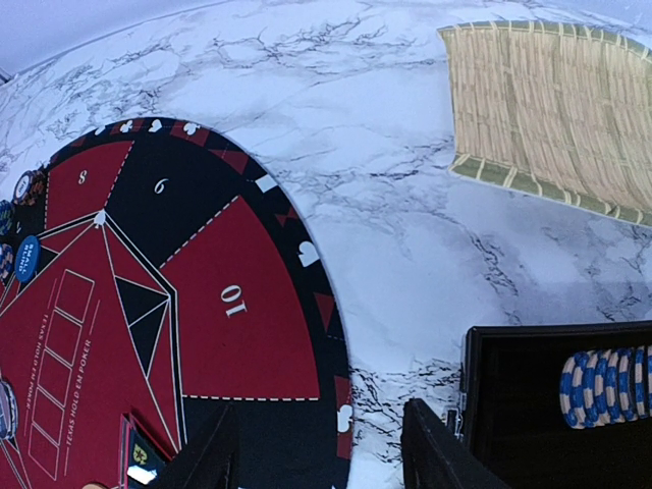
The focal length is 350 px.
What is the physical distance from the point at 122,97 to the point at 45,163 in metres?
0.12

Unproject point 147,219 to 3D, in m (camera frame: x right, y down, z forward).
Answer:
(-0.129, -0.017, 0.245)

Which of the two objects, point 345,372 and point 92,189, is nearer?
point 345,372

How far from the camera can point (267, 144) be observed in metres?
0.24

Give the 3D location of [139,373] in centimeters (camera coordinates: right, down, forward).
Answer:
(-12.1, 8.9, 20.7)

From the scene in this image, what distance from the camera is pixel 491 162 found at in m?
0.17

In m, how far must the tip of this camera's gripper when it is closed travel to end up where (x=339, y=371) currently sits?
0.09

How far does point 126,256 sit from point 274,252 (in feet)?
0.40

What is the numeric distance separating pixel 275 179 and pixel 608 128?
0.24m

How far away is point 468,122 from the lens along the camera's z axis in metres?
0.18

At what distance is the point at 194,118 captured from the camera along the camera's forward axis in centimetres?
27.1

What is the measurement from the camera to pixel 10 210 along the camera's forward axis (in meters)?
0.30

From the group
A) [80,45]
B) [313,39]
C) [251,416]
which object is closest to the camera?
[251,416]

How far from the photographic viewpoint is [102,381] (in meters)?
0.21

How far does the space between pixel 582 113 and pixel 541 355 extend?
17.4 cm

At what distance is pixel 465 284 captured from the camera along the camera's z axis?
184 mm

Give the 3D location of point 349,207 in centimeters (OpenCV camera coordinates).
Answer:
(2.0, -2.2, 21.4)

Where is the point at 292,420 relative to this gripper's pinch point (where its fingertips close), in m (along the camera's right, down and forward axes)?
(-0.015, 0.047, 0.085)

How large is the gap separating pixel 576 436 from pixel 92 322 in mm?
322

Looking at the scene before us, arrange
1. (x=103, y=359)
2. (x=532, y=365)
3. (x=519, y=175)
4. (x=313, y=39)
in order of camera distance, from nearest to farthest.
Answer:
(x=532, y=365) < (x=519, y=175) < (x=103, y=359) < (x=313, y=39)

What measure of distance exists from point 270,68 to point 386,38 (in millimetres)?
101

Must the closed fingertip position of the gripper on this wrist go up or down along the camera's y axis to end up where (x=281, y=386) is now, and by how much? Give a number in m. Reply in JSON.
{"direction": "down", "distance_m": 0.029}

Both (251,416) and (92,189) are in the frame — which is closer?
(251,416)

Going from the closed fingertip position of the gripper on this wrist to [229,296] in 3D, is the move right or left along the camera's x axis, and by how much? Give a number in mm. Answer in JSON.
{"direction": "left", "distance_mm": 55}

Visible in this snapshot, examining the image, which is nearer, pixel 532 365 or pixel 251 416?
pixel 532 365

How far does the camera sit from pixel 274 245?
0.705ft

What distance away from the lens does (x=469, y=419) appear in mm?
133
